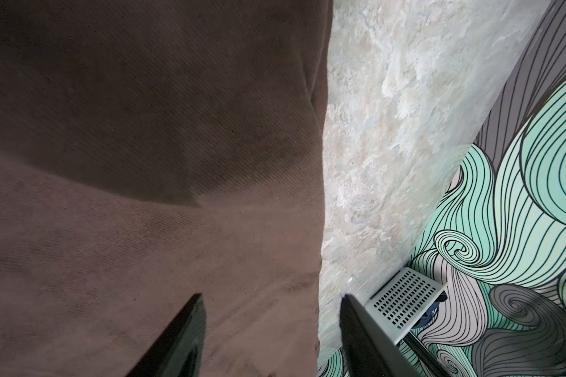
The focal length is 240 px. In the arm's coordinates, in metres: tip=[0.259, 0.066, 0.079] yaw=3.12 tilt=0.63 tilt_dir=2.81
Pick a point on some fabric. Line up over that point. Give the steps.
Fabric: at (62, 251)
Going straight down, the gripper lands at: (198, 193)
Gap right in the picture ≈ -0.065 m
Gap up in the picture ≈ 0.001 m
Picture right, in the arm's axes = (cos(yaw), sin(yaw)) = (cos(3.12), sin(3.12)) = (-1.000, 0.022)
Picture up, in the arm's axes = (-sin(yaw), cos(yaw)) = (-0.022, -1.000)
Move = gap right × picture right + gap up × picture up = -0.065 × (-1.000, 0.022) + 0.001 × (-0.022, -1.000) = (0.065, -0.002) m
Target = tip + move = (0.259, 0.066) + (0.065, -0.002) = (0.324, 0.064) m
Distance to move = √(0.065² + (-0.002)²) = 0.065 m
Lined up before moving (within 0.02 m)? 0.065 ≥ 0.02, so no
